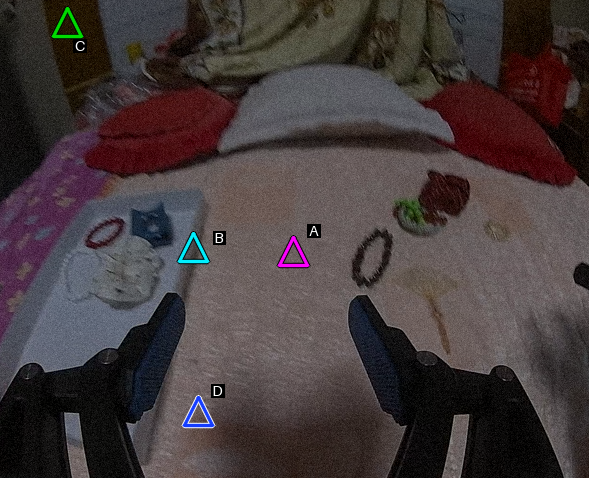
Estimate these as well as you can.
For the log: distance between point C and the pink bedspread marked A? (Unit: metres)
My estimate is 1.486 m.
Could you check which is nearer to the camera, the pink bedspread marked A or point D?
Point D, by the look of it.
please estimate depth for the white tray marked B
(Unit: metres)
The white tray marked B sits about 0.329 m away.
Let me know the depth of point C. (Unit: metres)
Close to 0.735 m.
